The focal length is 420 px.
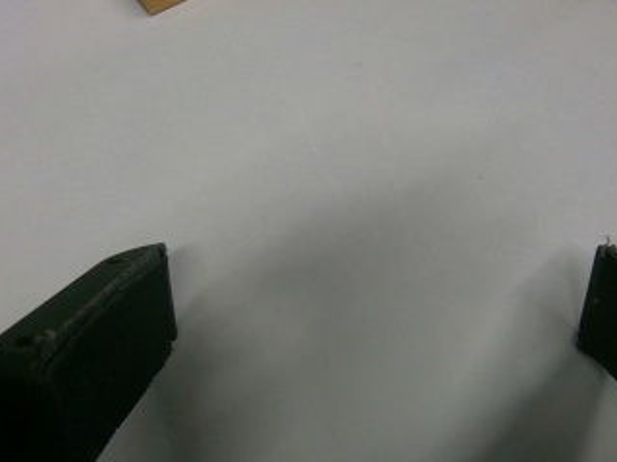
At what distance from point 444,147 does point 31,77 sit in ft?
0.448

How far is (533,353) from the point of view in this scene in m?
0.094

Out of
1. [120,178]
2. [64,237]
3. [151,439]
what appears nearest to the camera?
[151,439]

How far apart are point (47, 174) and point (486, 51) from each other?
0.144 meters

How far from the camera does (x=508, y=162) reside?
4.68 inches

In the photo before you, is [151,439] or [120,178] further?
[120,178]

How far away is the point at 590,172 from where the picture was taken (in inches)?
4.55

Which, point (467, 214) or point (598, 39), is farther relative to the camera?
point (598, 39)

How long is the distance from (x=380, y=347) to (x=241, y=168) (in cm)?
6.4

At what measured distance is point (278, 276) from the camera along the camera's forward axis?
11.0 cm

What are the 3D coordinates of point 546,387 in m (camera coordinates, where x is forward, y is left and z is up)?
(0.093, -0.055, -0.037)

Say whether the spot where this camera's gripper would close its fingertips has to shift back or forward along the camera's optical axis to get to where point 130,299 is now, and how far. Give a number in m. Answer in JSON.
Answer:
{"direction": "back", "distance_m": 0.037}

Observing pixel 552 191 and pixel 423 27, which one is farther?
pixel 423 27

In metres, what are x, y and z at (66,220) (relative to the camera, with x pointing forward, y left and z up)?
(0.116, 0.064, 0.003)

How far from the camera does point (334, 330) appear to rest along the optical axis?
0.104 m

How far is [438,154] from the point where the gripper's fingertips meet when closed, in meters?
0.038

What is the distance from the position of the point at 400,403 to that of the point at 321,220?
0.166 feet

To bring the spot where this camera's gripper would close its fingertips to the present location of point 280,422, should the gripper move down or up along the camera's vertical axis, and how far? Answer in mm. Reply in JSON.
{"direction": "down", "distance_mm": 36}

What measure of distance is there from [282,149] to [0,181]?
0.083 m

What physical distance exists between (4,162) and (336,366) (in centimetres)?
11.6

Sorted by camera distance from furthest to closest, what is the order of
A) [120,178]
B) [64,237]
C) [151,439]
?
[120,178], [64,237], [151,439]

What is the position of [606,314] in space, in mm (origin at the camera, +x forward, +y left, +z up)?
(77, -58, -16)

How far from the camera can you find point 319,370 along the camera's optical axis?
0.100 metres

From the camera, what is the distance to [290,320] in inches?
4.15

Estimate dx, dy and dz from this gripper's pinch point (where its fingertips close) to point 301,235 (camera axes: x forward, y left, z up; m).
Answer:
(0.002, 0.020, 0.006)

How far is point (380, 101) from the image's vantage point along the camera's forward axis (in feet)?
0.430

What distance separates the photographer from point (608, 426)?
0.077 meters
